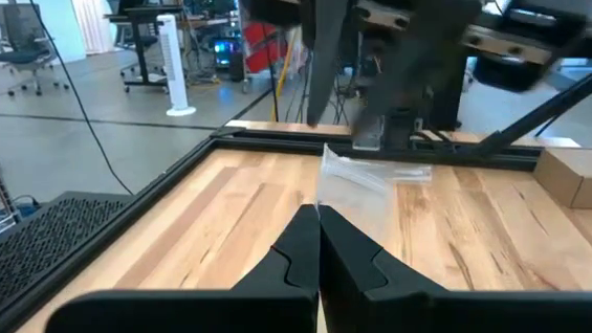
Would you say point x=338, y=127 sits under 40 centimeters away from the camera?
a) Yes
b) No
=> b) No
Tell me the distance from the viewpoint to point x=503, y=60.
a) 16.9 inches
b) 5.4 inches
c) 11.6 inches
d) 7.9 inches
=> d) 7.9 inches
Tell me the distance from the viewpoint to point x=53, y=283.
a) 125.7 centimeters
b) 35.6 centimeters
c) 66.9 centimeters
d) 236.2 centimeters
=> b) 35.6 centimeters
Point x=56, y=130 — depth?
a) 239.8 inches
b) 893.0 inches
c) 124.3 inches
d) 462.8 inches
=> c) 124.3 inches
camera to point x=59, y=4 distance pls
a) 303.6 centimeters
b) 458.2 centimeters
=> b) 458.2 centimeters
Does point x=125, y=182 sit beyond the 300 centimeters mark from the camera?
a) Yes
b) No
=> b) No
